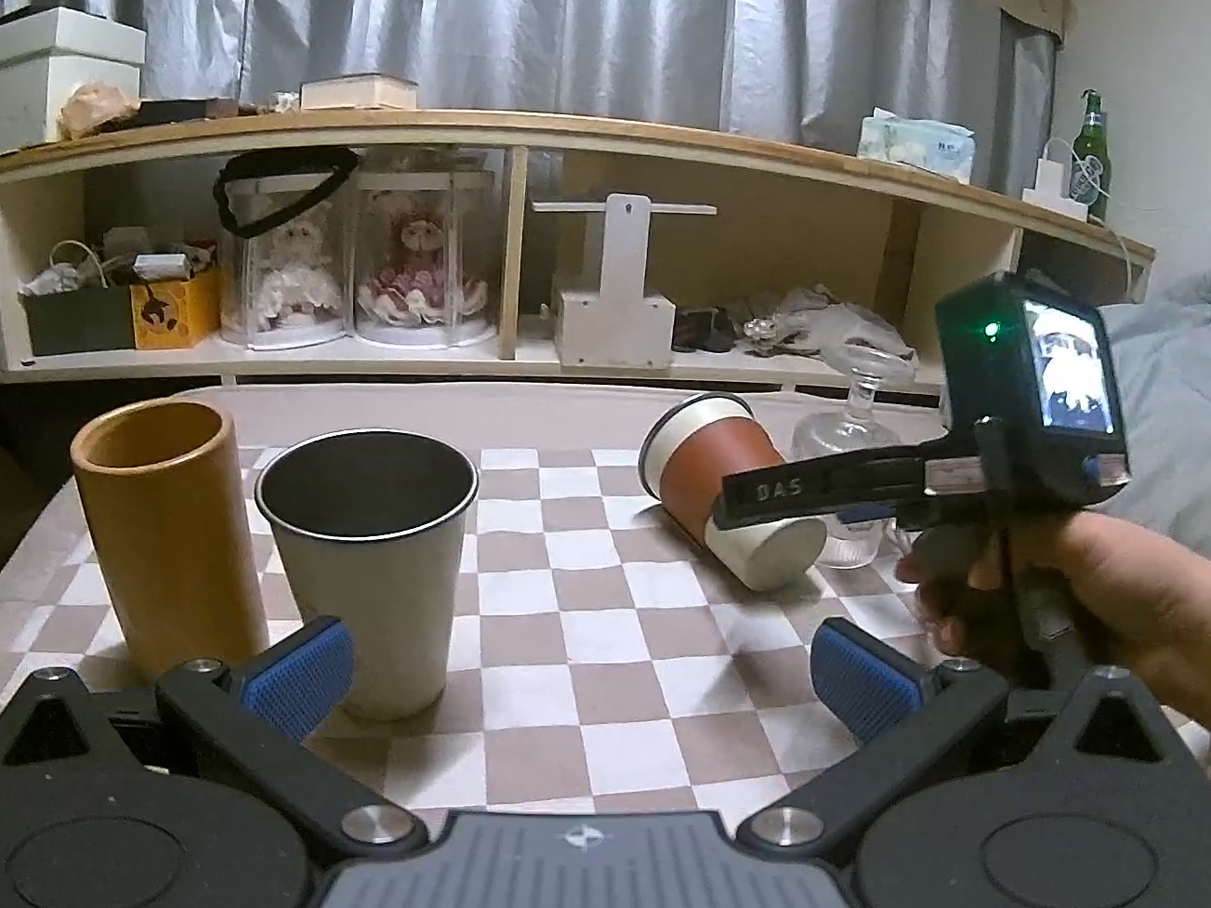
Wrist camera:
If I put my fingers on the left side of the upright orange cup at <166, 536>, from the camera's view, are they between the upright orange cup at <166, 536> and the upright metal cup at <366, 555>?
No
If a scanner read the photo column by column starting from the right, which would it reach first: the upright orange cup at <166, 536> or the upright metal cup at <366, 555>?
The upright metal cup
